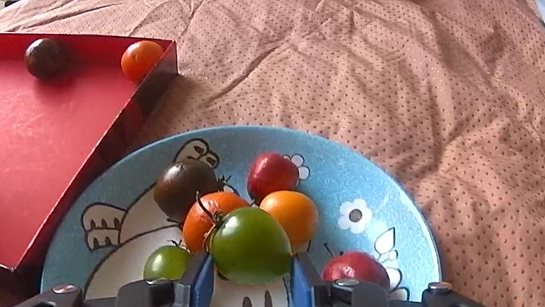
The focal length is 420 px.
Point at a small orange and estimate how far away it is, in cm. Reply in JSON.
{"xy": [292, 208], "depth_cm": 22.2}
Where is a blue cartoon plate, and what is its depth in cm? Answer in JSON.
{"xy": [114, 226], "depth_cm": 24.0}
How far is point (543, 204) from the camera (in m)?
0.232
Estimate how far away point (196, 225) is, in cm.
21.0
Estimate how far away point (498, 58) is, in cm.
35.8
